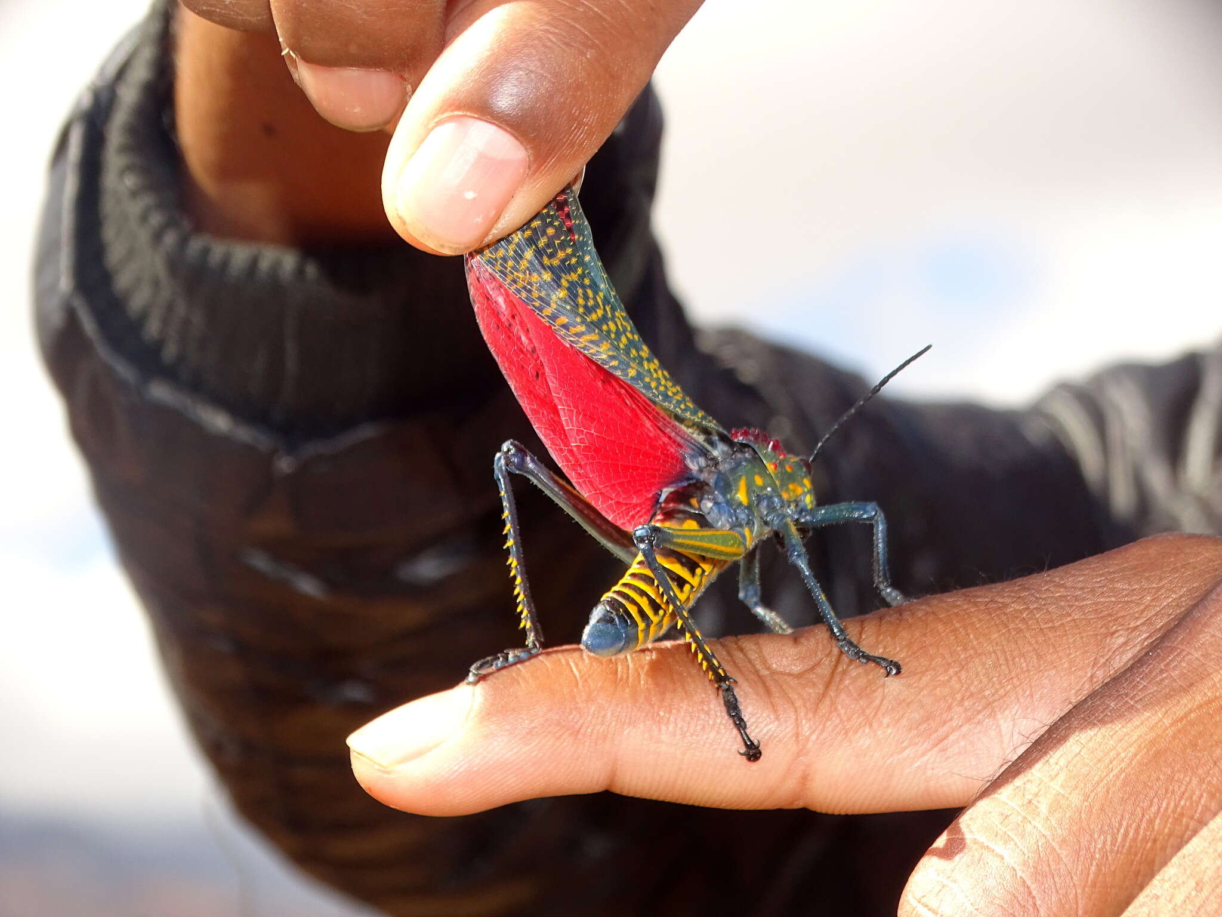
[request] please estimate depth for the colorful grasshopper @ column 637, row 459
[reply] Approximately 127 millimetres.
